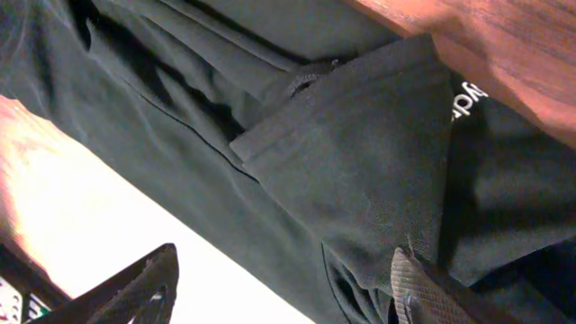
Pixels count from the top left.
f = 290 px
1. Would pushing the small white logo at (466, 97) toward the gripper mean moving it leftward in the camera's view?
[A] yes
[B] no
A
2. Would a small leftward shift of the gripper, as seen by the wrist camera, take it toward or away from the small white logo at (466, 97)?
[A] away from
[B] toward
A
